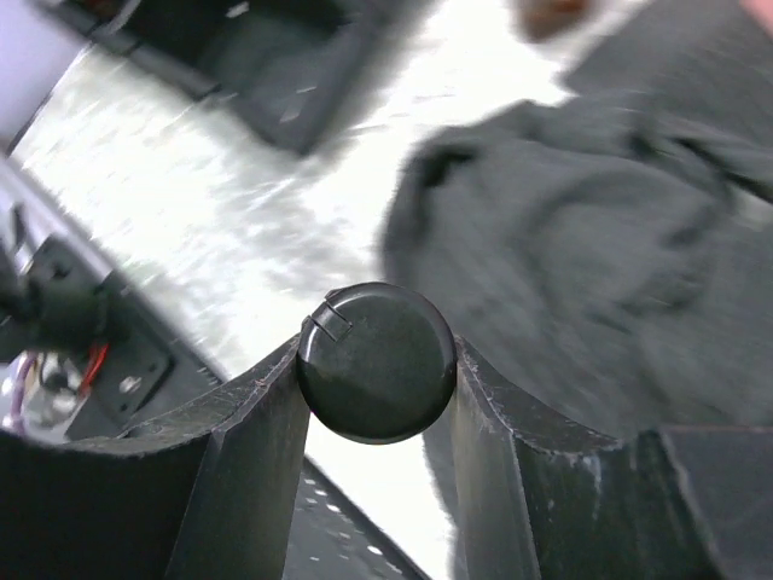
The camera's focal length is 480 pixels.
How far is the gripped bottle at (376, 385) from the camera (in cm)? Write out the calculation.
Actual span ≈ 4.2 cm
Edges: (376, 283), (376, 444)
Span in pixels = 444 - 283 = 161 px
Depth = focal length × actual span / span in pixels = 480 × 4.2 / 161 = 12.5 cm
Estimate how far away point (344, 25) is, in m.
0.364
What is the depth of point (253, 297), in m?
0.379
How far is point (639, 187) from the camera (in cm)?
25.2
